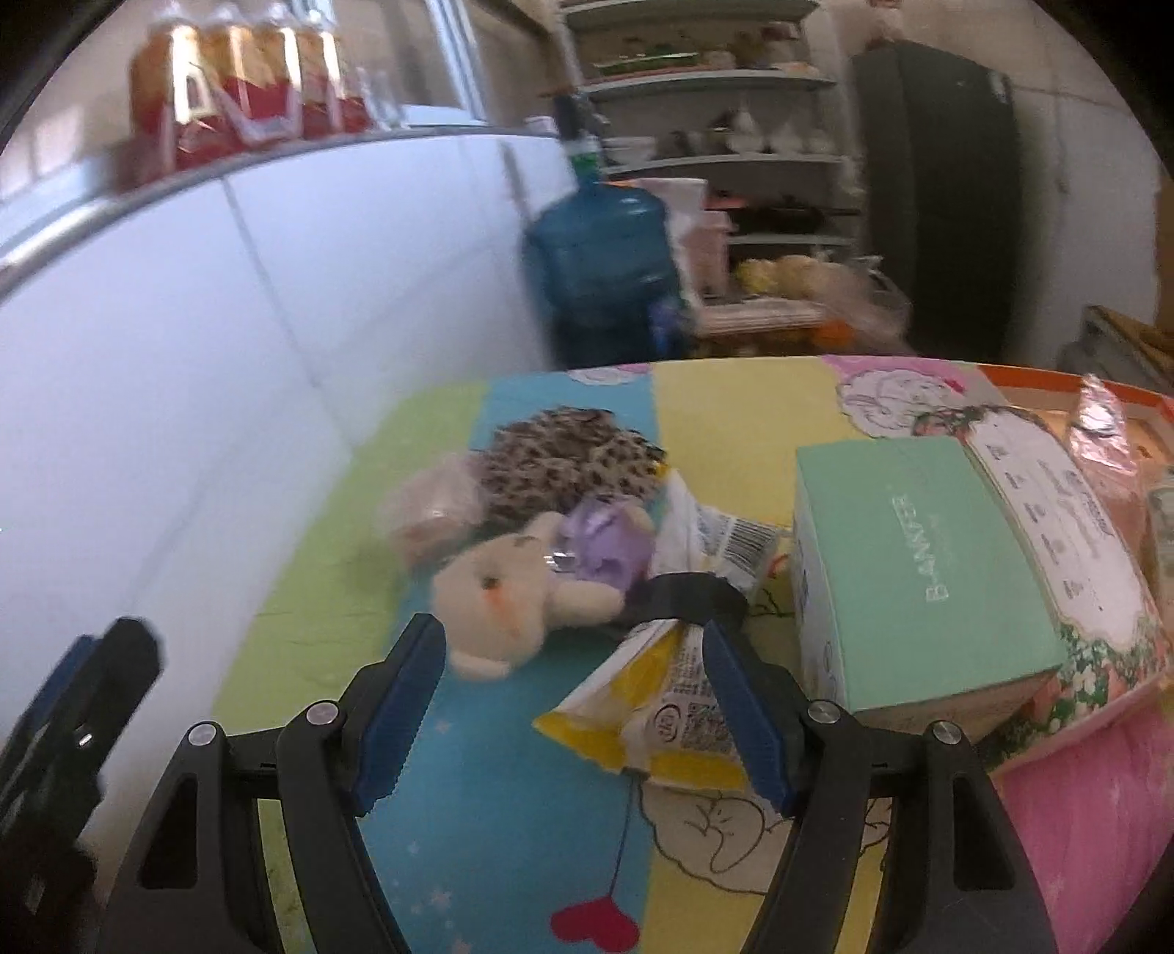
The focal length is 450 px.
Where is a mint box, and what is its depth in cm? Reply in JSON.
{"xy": [917, 573], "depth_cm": 8.7}
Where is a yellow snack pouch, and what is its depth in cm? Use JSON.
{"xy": [653, 720], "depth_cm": 12.1}
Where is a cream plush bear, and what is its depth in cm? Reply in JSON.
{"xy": [506, 595], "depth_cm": 15.0}
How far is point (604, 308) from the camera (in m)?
0.78
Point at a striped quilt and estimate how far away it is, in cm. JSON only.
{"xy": [477, 808], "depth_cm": 13.1}
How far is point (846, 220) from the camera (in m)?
1.30
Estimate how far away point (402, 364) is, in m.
0.41
